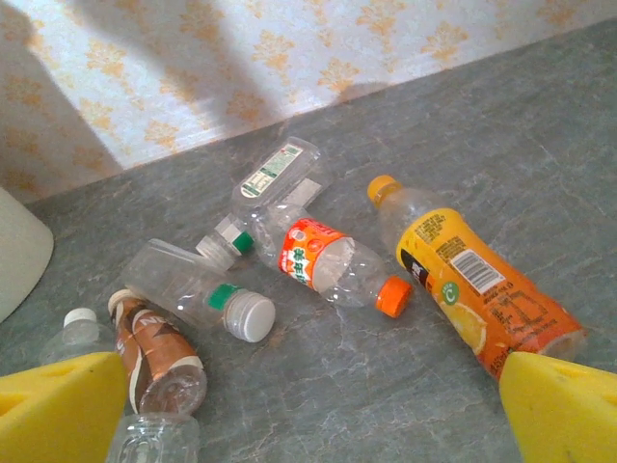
Input: Would you agree or disagree with calling it a mistake to say the orange bottle at (472,289) is left of the gripper from the camera's view? Format: JSON
Output: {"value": "agree"}
Input: Someone told to hand over the left one of the orange bottle at (472,289) and the red-label bottle at (328,262), as seen in this photo, gives the orange bottle at (472,289). Was that wrong? Format: JSON
Output: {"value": "yes"}
